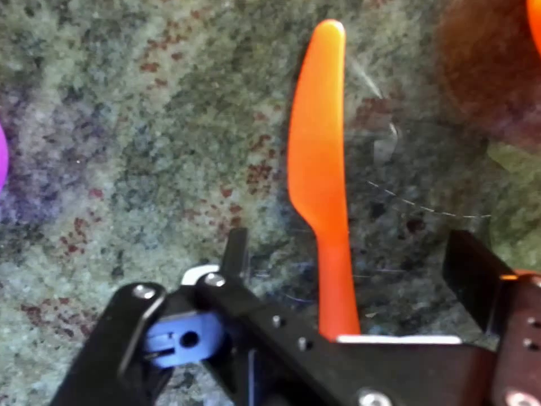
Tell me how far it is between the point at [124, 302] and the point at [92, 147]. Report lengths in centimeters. Somewhere around 8.3cm.
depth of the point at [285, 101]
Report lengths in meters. I'd say 0.164m.
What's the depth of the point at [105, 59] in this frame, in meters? I'd estimate 0.161m.
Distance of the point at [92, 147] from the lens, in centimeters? It's 16.5cm away.
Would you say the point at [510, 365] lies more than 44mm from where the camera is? Yes.
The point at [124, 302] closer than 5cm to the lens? No.
